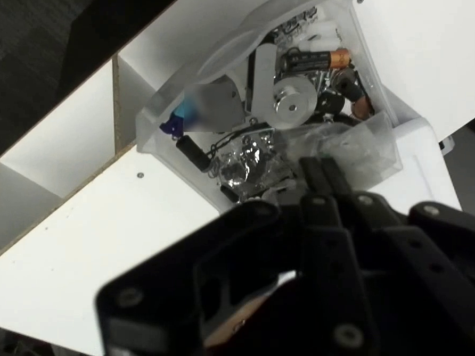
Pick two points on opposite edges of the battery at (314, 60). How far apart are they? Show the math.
True span ≈ 5.1 cm
Opposite edges: (281, 63), (350, 58)
Span in pixels = √((350 − 281)² + (63 − 58)²) = 69 px
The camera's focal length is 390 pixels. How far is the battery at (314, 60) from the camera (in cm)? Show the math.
Depth = focal length × true span ÷ span in pixels = 390 × 5.1 ÷ 69 = 28.8 cm
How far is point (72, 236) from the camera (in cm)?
47.0
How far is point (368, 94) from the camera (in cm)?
30.4
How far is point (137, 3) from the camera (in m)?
0.756
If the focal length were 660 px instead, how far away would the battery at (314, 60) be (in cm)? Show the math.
Depth = focal length × true span ÷ span in pixels = 660 × 5.1 ÷ 69 = 48.8 cm
